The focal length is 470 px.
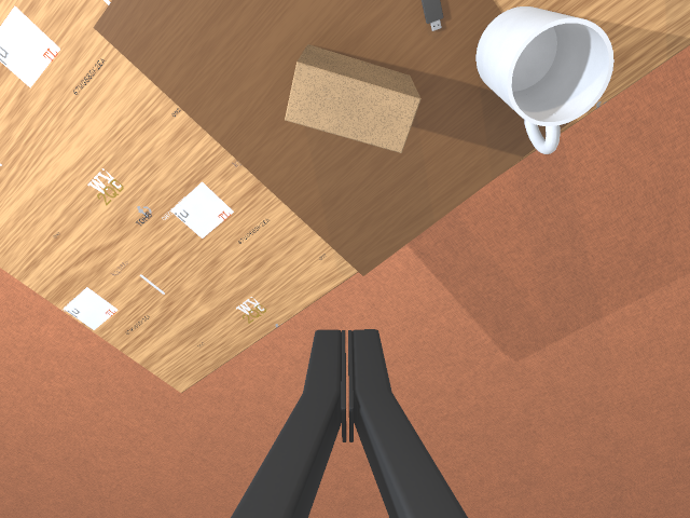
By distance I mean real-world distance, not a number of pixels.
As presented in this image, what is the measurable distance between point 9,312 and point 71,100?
4.350ft

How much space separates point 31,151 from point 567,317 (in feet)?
4.606

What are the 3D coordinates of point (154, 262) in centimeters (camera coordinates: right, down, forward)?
(-21.8, 0.4, 53.8)

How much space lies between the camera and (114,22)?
1.328ft

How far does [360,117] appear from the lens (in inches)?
13.96

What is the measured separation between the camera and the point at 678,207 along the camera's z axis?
122.4cm

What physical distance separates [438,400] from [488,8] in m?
1.437

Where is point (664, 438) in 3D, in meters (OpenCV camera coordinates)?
(1.164, 0.654, 1.708)

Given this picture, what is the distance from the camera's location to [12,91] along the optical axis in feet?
1.442

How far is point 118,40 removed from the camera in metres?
0.412

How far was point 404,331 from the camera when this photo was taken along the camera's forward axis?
146.8 cm

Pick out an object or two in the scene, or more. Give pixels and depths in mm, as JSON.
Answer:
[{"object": "plug", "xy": [432, 13], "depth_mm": 391}, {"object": "box", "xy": [353, 98], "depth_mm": 348}, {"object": "mug", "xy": [544, 68], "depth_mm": 413}]

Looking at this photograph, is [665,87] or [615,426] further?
[615,426]

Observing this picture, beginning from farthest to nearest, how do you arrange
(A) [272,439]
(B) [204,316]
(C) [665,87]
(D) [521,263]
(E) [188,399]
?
(A) [272,439]
(E) [188,399]
(D) [521,263]
(C) [665,87]
(B) [204,316]

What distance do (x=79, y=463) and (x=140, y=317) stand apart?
5.533ft

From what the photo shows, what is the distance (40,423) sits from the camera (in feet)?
5.714

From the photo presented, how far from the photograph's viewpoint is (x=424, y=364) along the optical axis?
5.049 feet

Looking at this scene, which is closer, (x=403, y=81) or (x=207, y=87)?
(x=403, y=81)
